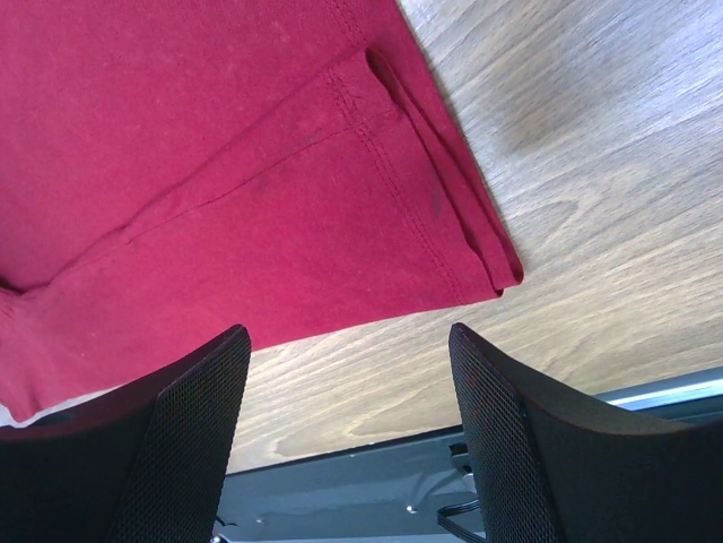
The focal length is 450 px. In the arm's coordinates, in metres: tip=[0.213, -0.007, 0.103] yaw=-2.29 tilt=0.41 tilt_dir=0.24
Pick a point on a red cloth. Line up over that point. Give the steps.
Red cloth: pixel (217, 164)
Spot straight below the gripper: (412, 210)
Offset right in the picture ≈ -0.108 m
Offset up in the picture ≈ 0.011 m
Picture right, in the arm's axes = (cos(yaw), sin(yaw)) = (cos(-2.29), sin(-2.29)) = (-0.659, -0.752)
Picture up, in the arm's axes = (-sin(yaw), cos(yaw)) = (0.752, -0.659)
Move = offset right × picture right + offset up × picture up = -0.108 × (-0.659, -0.752) + 0.011 × (0.752, -0.659) = (0.079, 0.074) m
Target = tip + move = (0.213, -0.007) + (0.079, 0.074) = (0.292, 0.067) m
Length of the move = √(0.079² + 0.074²) = 0.108 m
Lined up before moving (within 0.02 m)? 0.108 ≥ 0.02, so no
